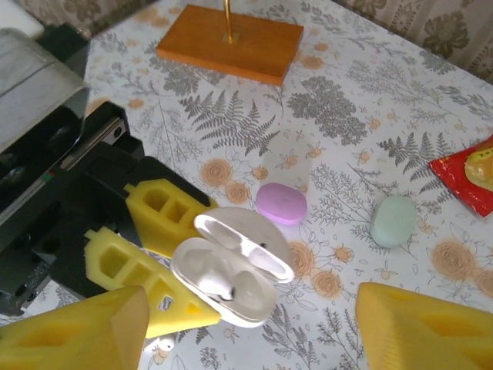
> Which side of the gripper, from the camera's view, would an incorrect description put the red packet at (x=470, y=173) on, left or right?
left
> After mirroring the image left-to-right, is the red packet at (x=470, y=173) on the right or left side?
left
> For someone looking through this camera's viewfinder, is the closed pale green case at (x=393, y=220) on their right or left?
right
